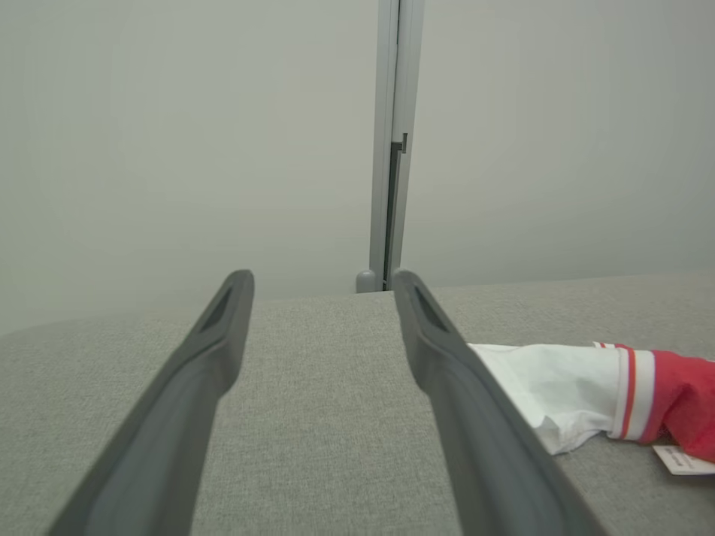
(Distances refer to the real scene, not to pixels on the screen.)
Measured point to point, the spot at pixel [38, 352] and the spot at pixel [359, 119] are 52.8 cm apart.
The depth of the spot at pixel [289, 421] is 25.3 cm.
The distance between the lens and the spot at pixel [359, 119] is 60.2 cm.
The distance separating the spot at pixel [89, 34] and the spot at pixel [529, 332] is roughly 69.2 cm.
The direct distance between the spot at pixel [289, 421] and the spot at pixel [273, 171] works out to 46.4 cm.
The distance between the lens and the spot at pixel [273, 171] is 61.7 cm.
Between the spot at pixel [89, 34] and the spot at pixel [529, 332], the lens is nearest to the spot at pixel [529, 332].
